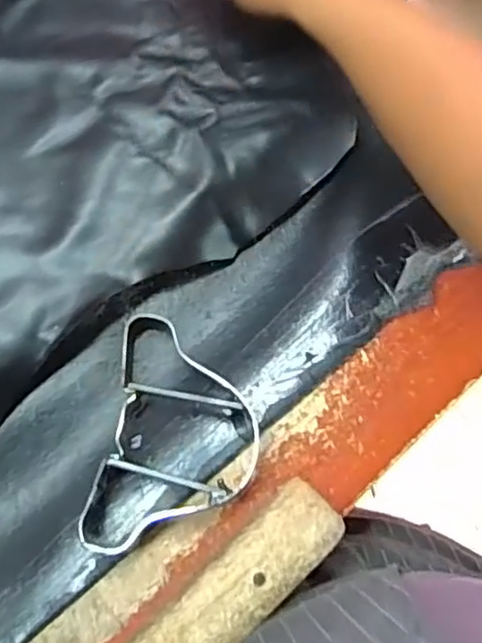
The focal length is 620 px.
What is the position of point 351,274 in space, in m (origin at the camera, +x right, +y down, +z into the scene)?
(0.079, -0.039, 0.478)

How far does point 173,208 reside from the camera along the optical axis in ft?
1.456

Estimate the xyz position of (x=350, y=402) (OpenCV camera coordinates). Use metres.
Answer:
(0.073, 0.052, 0.464)

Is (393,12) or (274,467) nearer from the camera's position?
(393,12)

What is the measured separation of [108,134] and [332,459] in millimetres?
279

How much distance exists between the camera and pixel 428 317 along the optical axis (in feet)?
1.572

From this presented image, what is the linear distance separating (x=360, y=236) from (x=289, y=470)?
0.177 meters

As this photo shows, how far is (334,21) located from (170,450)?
298 mm

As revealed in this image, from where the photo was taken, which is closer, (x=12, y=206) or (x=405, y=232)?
(x=12, y=206)

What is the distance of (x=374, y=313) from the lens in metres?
0.471

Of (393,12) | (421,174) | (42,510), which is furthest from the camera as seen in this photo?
(42,510)

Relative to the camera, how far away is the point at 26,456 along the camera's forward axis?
43.9cm

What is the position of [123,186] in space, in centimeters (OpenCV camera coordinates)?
(-8.6, -10.0, 44.0)

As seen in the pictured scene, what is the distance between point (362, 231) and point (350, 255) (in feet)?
0.074

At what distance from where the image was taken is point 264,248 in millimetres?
490

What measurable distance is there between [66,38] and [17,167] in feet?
0.376

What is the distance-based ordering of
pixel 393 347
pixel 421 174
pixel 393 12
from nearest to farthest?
pixel 393 12, pixel 421 174, pixel 393 347

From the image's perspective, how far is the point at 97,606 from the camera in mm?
420

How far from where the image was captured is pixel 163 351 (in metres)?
0.467

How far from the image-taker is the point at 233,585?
0.401 meters

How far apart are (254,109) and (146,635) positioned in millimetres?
358

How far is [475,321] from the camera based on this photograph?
1.593 ft

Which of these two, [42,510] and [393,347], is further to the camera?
[393,347]
